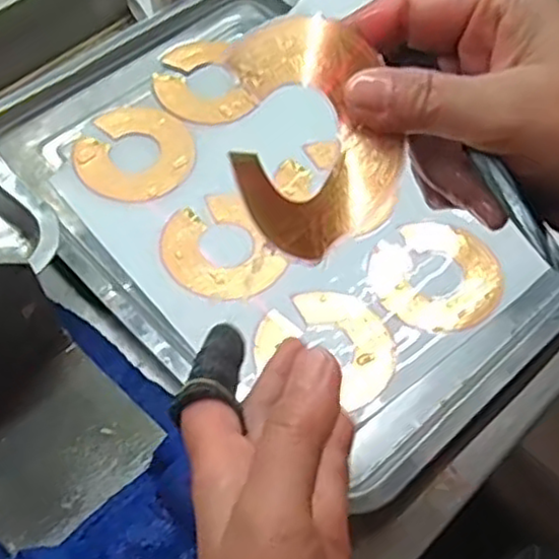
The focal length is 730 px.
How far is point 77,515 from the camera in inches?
14.49

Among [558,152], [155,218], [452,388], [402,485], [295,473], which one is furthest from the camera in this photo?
[155,218]

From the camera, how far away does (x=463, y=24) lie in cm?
26.4

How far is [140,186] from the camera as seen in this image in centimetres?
50.1

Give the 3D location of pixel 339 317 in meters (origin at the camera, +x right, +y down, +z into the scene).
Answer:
(0.037, 0.024, 0.451)

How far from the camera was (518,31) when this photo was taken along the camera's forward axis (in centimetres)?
25.4

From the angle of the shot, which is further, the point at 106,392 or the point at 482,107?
the point at 106,392

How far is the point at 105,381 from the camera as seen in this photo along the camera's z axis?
41.2 cm

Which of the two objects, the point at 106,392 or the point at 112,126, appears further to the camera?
the point at 112,126

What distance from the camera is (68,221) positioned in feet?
1.583

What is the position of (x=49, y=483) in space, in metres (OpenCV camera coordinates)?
(-0.124, 0.109, 0.381)

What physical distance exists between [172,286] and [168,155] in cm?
10.6

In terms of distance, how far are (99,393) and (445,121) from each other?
0.827ft

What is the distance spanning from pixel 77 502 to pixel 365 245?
0.241 m

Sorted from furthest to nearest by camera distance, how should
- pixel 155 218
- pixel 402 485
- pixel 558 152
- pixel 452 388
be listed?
pixel 155 218, pixel 452 388, pixel 402 485, pixel 558 152

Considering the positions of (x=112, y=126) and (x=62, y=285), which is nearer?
(x=62, y=285)

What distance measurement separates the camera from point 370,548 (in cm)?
35.9

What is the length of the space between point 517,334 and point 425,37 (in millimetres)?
231

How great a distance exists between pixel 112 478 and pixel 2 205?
0.170m

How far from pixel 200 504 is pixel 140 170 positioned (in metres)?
0.314

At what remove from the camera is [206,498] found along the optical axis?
9.43 inches

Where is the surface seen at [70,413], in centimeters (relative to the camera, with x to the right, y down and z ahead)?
(-11.8, 7.6, 40.5)

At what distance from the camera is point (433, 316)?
453 millimetres
